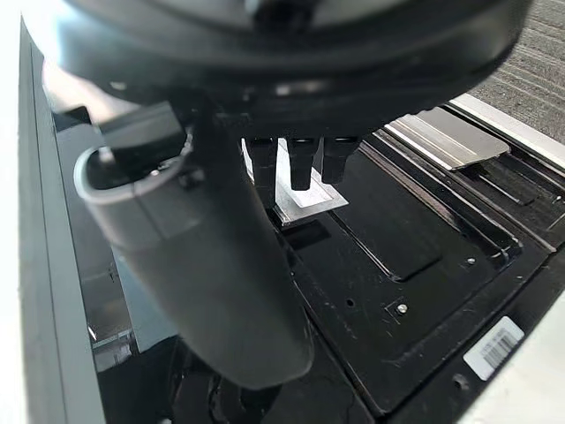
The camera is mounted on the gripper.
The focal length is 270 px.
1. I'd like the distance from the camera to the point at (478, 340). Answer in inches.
It's roughly 6.2 inches from the lens.
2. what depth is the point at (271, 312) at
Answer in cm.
I'd estimate 7.0 centimetres.
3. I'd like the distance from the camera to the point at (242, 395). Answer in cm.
Close to 10.4 centimetres.
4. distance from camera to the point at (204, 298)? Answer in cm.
The point at (204, 298) sits about 6.0 centimetres away.
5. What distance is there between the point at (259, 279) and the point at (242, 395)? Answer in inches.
Straight line: 2.6 inches.
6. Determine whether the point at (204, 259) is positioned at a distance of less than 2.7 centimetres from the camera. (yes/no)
No
